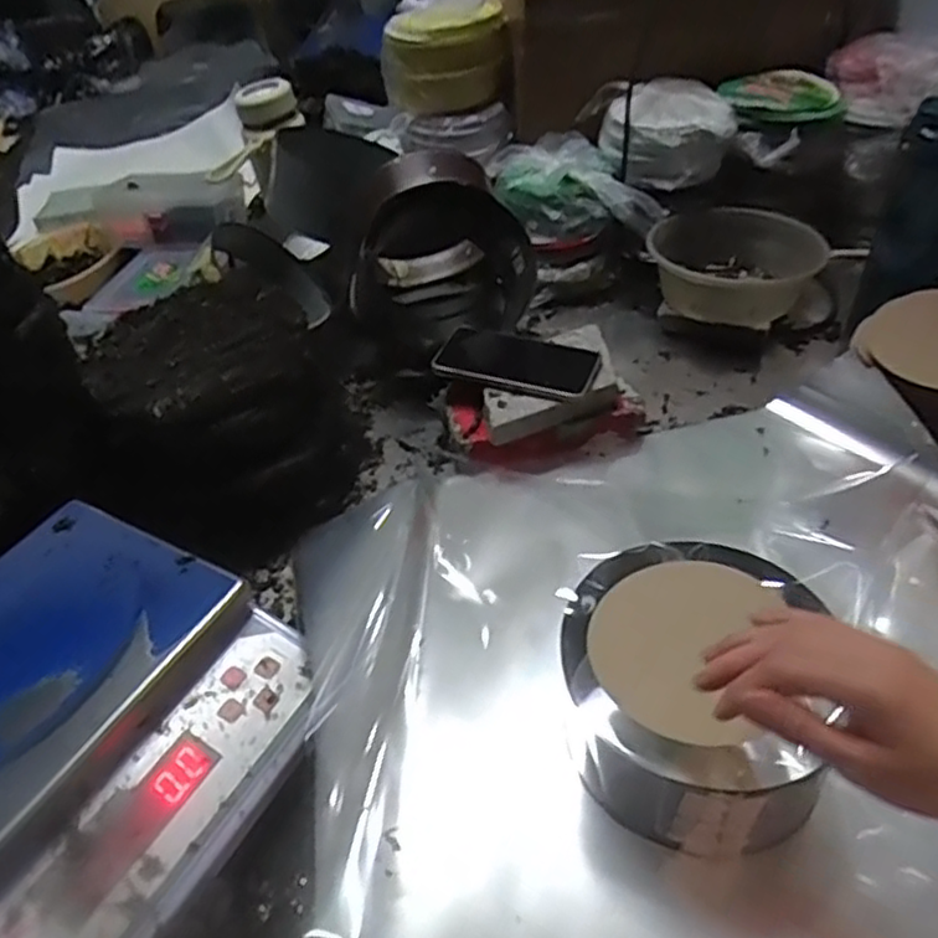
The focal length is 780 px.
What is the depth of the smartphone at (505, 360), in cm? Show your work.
Edges: (440, 346), (594, 380)
Actual size parallel to the image plane ≈ 16.2 cm
Size in the image = √((594 - 440)² + (380 - 346)²) = 158 px
Depth = focal length · actual size / size in the image = 780 · 16.2 / 158 = 80.0 cm
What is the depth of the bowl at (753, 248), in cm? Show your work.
Edges: (646, 236), (828, 262)
Actual size parallel to the image plane ≈ 22.2 cm
Size in the image = √((828 - 646)² + (262 - 236)²) = 184 px
Depth = focal length · actual size / size in the image = 780 · 22.2 / 184 = 94.1 cm
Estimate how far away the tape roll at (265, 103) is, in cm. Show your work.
Edges: (237, 114), (294, 91)
Actual size parallel to the image plane ≈ 9.3 cm
Size in the image = √((294 - 237)² + (114 - 91)²) = 61 px
Depth = focal length · actual size / size in the image = 780 · 9.3 / 61 = 118.9 cm
